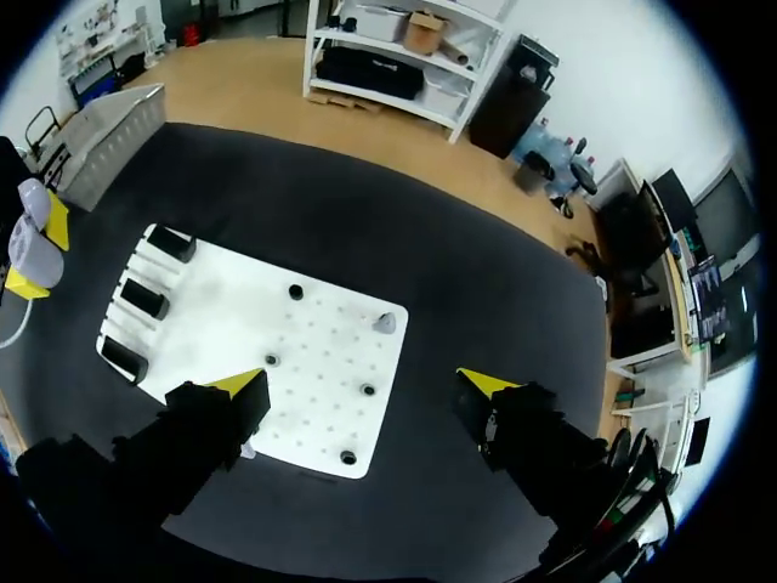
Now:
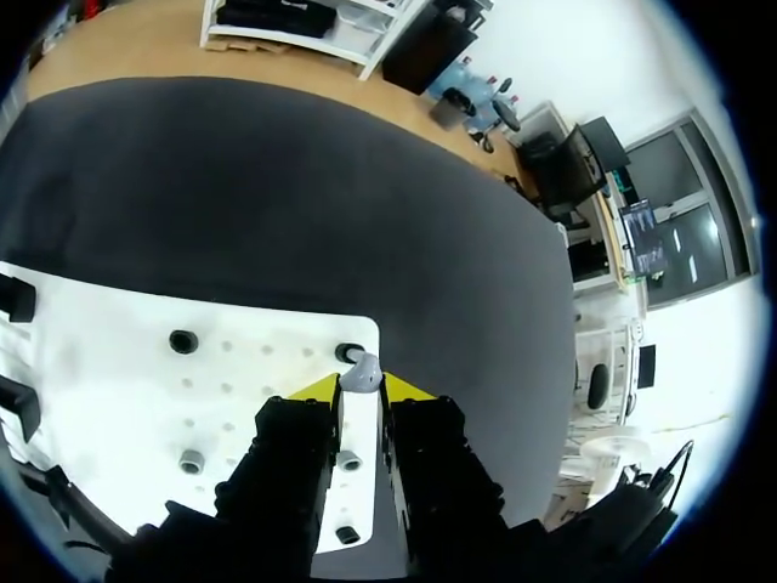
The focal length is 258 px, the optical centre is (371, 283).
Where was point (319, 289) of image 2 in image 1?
[378, 287]
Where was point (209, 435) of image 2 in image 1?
[290, 348]
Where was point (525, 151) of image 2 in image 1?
[603, 215]
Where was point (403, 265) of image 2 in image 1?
[435, 284]
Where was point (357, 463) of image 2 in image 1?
[373, 390]
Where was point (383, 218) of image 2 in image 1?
[426, 254]
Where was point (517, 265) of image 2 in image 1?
[539, 303]
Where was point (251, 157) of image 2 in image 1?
[349, 208]
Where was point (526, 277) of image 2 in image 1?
[547, 314]
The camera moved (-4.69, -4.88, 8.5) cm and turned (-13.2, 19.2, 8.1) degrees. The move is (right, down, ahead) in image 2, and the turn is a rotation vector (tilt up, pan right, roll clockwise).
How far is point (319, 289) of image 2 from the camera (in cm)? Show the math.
Same point in image 1: (378, 287)
Lens distortion: small
Corrected for the turn = (378, 287) rotated by (13.2, -19.2, -8.1) degrees = (284, 230)
Parallax in y = 230 - 289 = -59 px
Pixels from centre = 230 - 283 = -53 px
Depth = (focal length * move down - pixels from centre * move ahead) / parallax = (258 * (-4.88) - (-53) * 8.5) / (-59) = (-1259.04 - (-450.5)) / (-59) = -808.54 / (-59) = 13.7 cm
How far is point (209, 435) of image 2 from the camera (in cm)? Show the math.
Same point in image 1: (290, 348)
Lens distortion: too large to triangulate
Depth ≈ 8.7 cm
